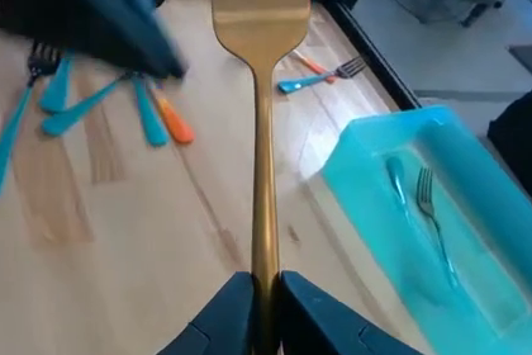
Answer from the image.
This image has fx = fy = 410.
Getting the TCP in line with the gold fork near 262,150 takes 0 centimetres left and 3 centimetres up.
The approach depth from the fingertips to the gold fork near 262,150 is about 2 centimetres.
